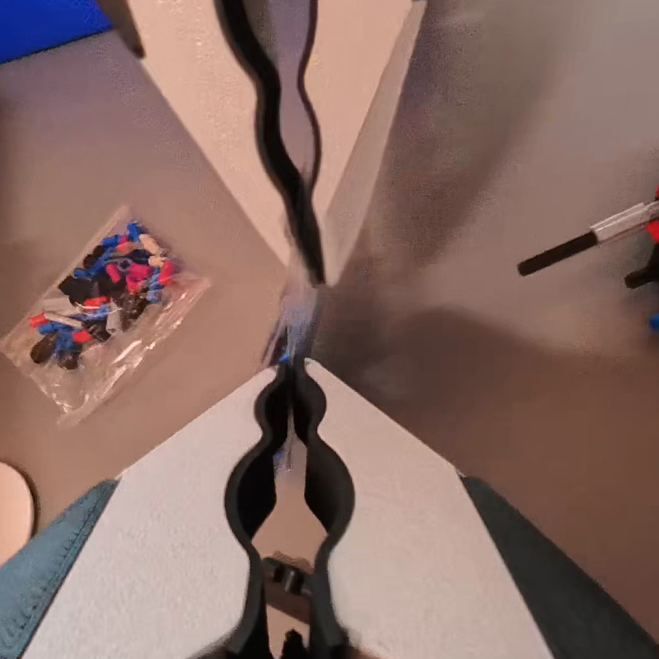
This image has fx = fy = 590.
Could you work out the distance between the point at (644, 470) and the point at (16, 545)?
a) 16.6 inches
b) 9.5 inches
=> b
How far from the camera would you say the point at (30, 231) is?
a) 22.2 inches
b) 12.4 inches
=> b
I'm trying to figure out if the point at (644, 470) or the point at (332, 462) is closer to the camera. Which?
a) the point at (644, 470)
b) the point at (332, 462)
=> b
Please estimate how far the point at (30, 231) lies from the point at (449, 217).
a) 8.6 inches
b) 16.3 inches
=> a
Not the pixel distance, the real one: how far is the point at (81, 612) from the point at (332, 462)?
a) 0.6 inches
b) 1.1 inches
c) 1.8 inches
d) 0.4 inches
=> c
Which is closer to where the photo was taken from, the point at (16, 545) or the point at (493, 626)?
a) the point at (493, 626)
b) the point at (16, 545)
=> a
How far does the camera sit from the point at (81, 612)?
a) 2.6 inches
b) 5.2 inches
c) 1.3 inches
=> a
